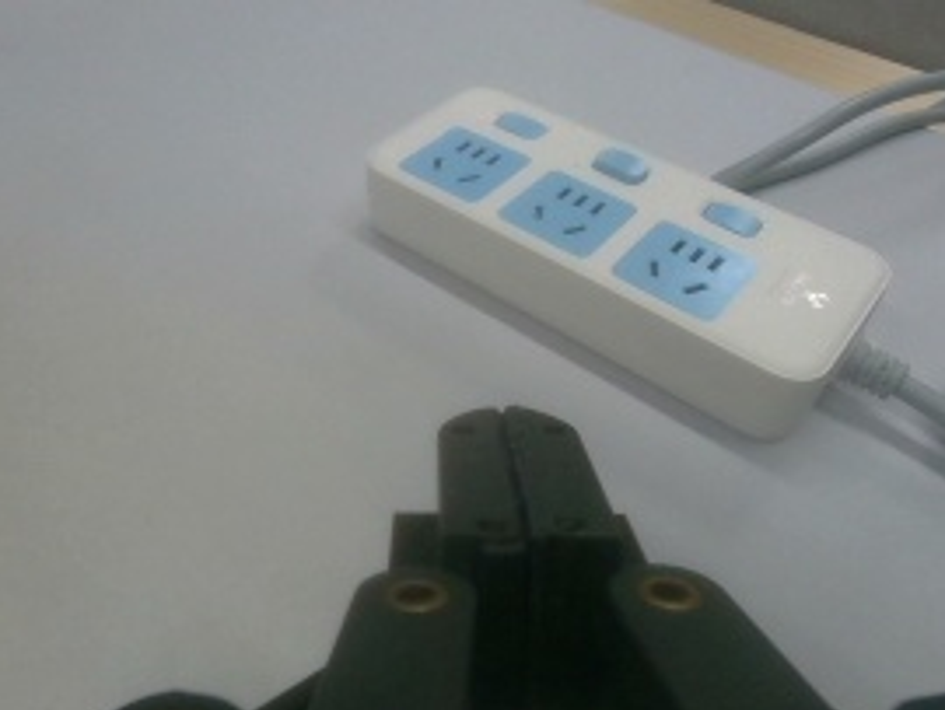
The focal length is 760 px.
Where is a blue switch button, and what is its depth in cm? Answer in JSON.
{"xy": [729, 218], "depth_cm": 24.5}
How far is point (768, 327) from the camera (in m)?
0.21
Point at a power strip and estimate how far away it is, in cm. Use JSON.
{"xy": [698, 285], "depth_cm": 22.5}
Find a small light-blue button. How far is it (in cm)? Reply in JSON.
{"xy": [621, 166], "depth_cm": 25.8}
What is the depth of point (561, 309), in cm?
24.3
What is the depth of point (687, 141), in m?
0.33
